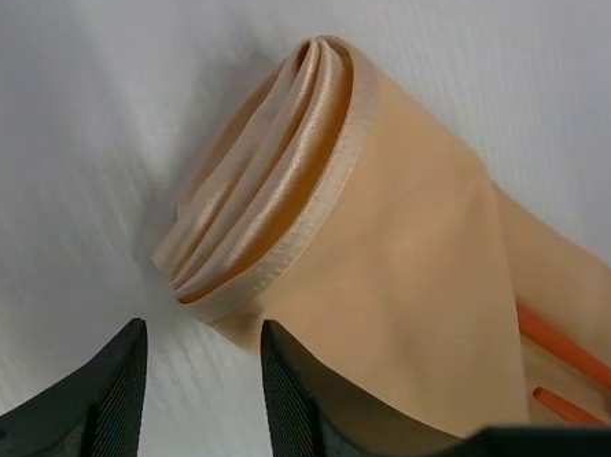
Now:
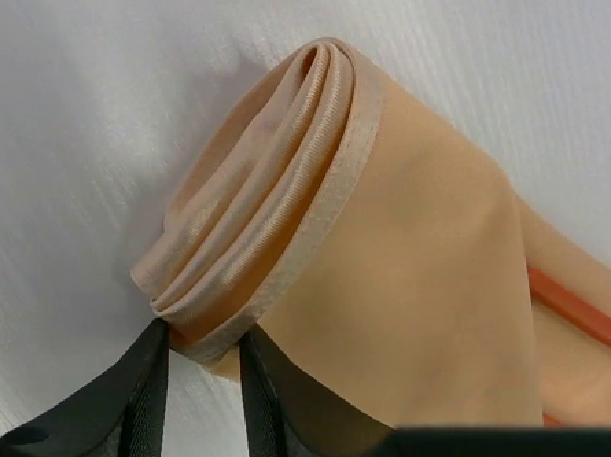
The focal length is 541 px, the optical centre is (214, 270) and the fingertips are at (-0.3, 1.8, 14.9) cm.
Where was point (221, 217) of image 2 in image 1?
[228, 198]
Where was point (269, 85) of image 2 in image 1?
[276, 77]
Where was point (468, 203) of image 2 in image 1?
[452, 190]
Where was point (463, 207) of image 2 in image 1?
[447, 194]
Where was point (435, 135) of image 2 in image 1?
[423, 127]
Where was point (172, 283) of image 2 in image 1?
[187, 262]
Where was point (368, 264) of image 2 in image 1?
[356, 249]
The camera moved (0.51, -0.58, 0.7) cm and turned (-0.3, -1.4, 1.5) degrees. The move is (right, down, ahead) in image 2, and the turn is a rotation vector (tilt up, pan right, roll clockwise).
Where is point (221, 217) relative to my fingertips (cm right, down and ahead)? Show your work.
Same point in image 1: (228, 198)
Lens distortion: small
Without the rotation = (228, 198) rotated by (0.3, 1.4, -1.5) degrees = (239, 195)
Parallax in y = 195 - 217 = -22 px
Pixels from centre = 195 - 270 = -75 px
Depth = (focal length · move down - pixels from centre · move ahead) / parallax = (541 · (-0.58) - (-75) · 0.7) / (-22) = (-313.78 - (-52.5)) / (-22) = -261.28 / (-22) = 11.9 cm
Right of the camera = (x - centre x) · depth / focal length = (221 - 214) · 11.9 / 541 = 0.2 cm
Down from the camera = (y - centre y) · depth / focal length = (217 - 270) · 11.9 / 541 = -1.2 cm
Offset = (right, down, depth) - fingertips = (0.2, -1.2, 11.9) - (-0.3, 1.8, 14.9) = (0.5, -3.0, -3.0) cm
Would closing now pinch that exact spot? no
